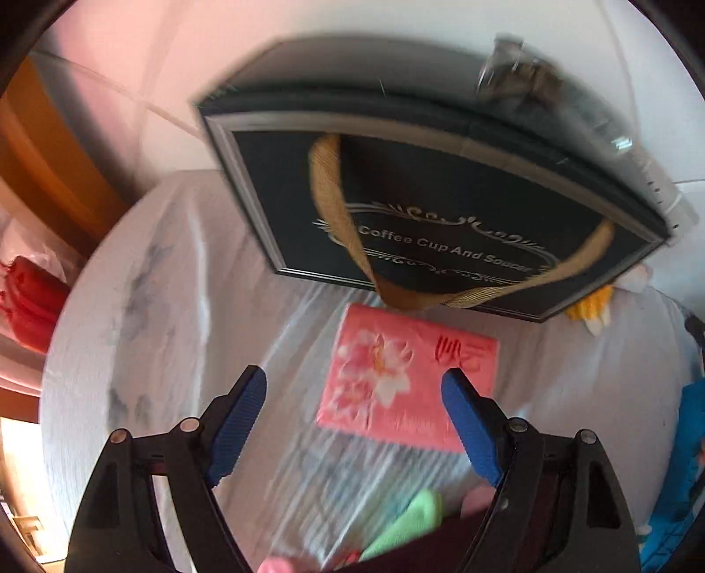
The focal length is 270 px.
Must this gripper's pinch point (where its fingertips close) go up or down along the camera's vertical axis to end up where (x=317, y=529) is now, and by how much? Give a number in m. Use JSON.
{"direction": "down", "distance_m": 0.126}

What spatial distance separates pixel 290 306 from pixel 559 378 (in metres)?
0.238

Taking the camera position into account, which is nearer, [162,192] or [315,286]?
[315,286]

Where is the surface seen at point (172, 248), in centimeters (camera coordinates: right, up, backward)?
(-17.1, 4.8, -21.7)

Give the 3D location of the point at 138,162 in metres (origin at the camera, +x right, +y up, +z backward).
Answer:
(-0.348, 0.222, -0.298)

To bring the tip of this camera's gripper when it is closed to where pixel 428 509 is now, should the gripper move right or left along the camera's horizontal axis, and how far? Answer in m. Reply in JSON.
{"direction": "right", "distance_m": 0.054}

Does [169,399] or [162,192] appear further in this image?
[162,192]

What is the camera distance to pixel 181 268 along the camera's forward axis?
0.208 m

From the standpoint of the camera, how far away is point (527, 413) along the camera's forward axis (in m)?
0.169

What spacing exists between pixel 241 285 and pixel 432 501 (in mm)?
217

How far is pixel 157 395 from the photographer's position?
0.166 metres

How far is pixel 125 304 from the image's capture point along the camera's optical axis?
0.647ft

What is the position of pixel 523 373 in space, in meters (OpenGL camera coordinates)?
(0.140, -0.061, -0.181)

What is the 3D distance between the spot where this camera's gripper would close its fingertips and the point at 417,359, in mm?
46

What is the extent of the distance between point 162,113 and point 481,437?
44.1cm

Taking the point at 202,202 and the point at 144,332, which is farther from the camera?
the point at 202,202

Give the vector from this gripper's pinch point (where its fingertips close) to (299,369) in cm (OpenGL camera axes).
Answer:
(-3.5, -1.5, -5.3)

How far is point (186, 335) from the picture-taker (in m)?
0.185

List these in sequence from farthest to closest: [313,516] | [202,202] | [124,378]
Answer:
1. [202,202]
2. [124,378]
3. [313,516]

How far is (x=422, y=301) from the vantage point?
18.2 cm

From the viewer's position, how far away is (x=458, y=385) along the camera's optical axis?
9.4 centimetres

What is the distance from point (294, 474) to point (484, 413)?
0.464 ft

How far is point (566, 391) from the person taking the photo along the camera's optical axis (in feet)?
0.567

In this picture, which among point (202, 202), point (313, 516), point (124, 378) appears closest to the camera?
point (313, 516)

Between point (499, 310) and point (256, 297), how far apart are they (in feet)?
0.625

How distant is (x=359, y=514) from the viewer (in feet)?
0.476
